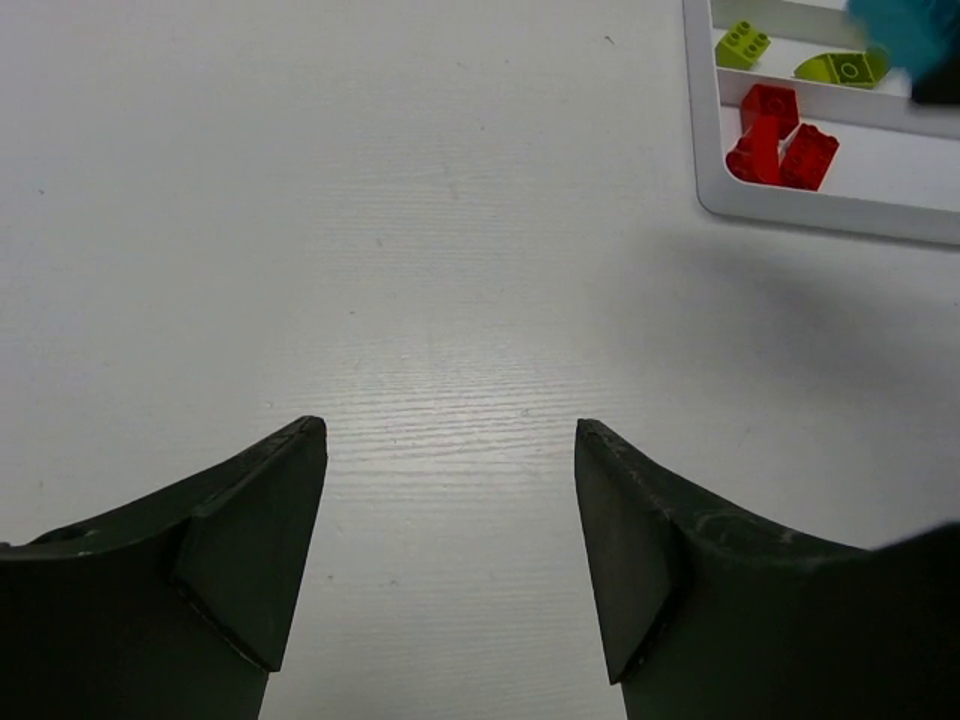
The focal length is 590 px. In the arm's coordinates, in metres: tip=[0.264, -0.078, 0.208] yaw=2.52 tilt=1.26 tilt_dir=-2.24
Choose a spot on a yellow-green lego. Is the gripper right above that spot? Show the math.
Yellow-green lego: at (738, 51)
Where the gripper would land: (411, 522)
Offset right in the picture ≈ 0.235 m
Offset up in the picture ≈ 0.350 m
Picture right, in the arm's axes = (cos(yaw), sin(yaw)) = (cos(2.52), sin(2.52)) = (-0.813, 0.582)
Picture up, in the arm's axes = (-sin(yaw), cos(yaw)) = (-0.582, -0.813)
Move = offset right × picture right + offset up × picture up = 0.235 × (-0.813, 0.582) + 0.350 × (-0.582, -0.813) = (-0.395, -0.148) m
New position = tip + move = (0.264, -0.078) + (-0.395, -0.148) = (-0.131, -0.226) m
Length of the move = √((-0.395)² + (-0.148)²) = 0.422 m
Lined up (within 0.02 m)? 0.422 ≥ 0.02, so no
